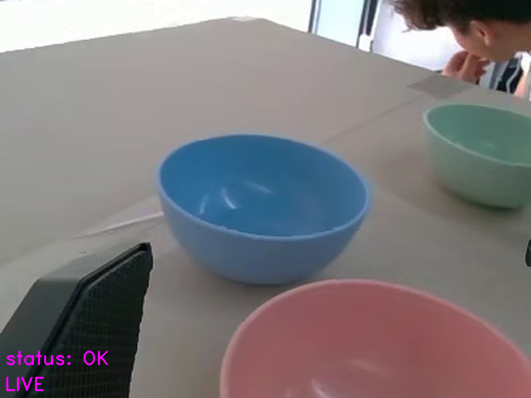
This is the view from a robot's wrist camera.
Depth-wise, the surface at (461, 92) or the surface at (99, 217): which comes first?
Should be the surface at (99, 217).
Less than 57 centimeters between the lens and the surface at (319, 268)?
Yes.
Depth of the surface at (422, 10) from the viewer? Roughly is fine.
Estimated at 97 centimeters.
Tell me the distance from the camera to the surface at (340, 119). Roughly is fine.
Its depth is about 60 centimeters.
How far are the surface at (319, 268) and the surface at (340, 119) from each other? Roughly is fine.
About 30 centimeters, straight-line.
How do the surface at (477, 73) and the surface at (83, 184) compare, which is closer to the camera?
It looks like the surface at (83, 184) is nearer.
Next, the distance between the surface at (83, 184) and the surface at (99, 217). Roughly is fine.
My estimate is 5 centimeters.
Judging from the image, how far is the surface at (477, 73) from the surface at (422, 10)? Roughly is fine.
Roughly 15 centimeters.
